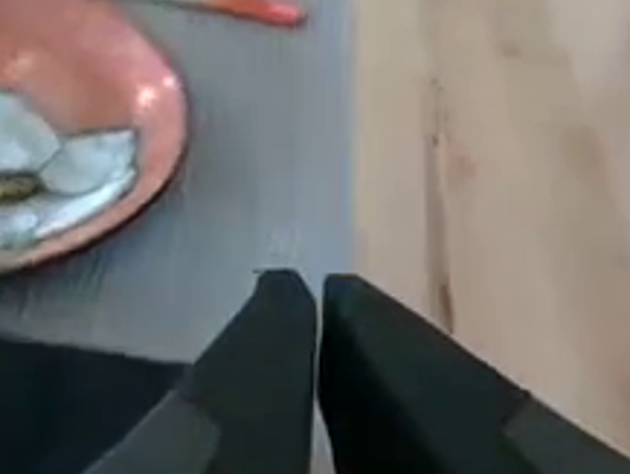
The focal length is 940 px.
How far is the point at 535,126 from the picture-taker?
19.72 inches

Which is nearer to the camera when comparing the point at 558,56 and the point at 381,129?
the point at 381,129

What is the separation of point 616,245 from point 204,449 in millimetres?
405

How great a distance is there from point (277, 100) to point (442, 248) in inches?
4.50

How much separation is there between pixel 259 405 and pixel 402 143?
0.396 meters

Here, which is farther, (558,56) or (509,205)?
(558,56)

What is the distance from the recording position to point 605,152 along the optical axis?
49.7 cm

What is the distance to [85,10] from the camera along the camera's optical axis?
0.450 meters

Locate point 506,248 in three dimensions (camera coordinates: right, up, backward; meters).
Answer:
(0.083, -0.004, -0.425)

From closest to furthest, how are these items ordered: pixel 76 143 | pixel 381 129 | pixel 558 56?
pixel 76 143
pixel 381 129
pixel 558 56

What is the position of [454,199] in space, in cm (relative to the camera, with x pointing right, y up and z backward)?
(6.3, 1.8, -44.2)

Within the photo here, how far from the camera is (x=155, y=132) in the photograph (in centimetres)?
41.2

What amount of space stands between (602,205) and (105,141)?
0.777 feet

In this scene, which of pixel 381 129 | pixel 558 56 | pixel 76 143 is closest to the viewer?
pixel 76 143

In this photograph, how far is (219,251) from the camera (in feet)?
1.259

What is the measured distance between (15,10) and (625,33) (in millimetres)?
372

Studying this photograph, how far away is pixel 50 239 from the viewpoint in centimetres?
35.1

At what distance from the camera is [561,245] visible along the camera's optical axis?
1.427 feet

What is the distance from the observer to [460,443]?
0.070m

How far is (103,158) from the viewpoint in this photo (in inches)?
15.72

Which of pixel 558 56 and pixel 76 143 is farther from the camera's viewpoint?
pixel 558 56

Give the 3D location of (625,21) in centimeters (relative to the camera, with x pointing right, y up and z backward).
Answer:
(19.7, 13.8, -60.9)

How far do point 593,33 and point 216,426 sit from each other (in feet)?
1.851
